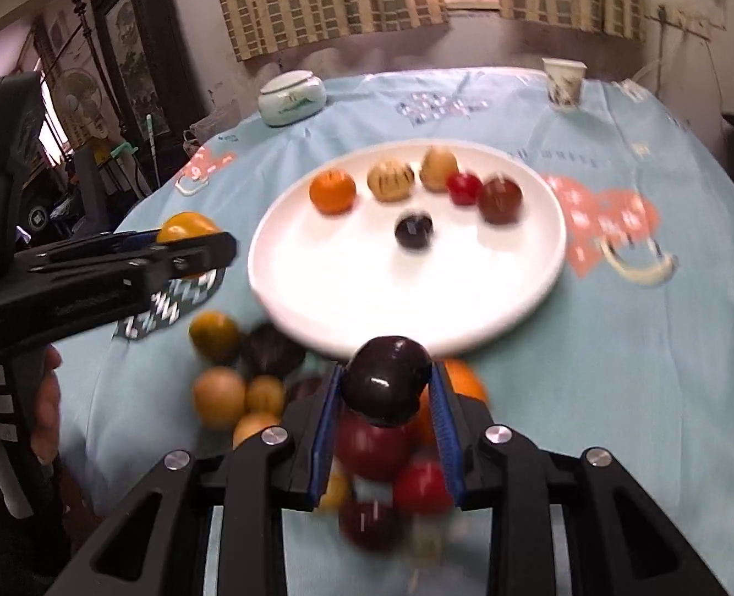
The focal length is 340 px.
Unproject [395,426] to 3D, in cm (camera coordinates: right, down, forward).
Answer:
(1.0, 4.5, 11.2)

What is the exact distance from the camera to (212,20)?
104.5 cm

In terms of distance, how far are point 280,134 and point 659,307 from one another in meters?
0.603

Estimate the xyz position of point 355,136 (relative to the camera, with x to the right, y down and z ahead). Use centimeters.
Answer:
(-1.9, -24.0, 46.3)

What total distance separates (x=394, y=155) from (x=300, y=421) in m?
0.317

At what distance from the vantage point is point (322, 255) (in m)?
0.290

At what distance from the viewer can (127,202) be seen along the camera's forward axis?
85.50 inches

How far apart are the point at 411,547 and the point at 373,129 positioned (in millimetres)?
504

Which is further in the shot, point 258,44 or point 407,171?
point 258,44

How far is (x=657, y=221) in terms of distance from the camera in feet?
0.742

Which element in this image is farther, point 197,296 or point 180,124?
point 180,124

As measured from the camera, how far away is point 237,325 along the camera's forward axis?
9.66 inches

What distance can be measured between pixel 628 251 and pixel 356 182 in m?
0.273

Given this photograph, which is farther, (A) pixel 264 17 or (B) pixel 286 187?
(A) pixel 264 17

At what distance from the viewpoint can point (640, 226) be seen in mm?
231

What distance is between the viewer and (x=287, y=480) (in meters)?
0.067

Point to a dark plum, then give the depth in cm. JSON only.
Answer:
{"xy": [387, 384], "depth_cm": 10.8}

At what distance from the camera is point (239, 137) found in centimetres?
58.0
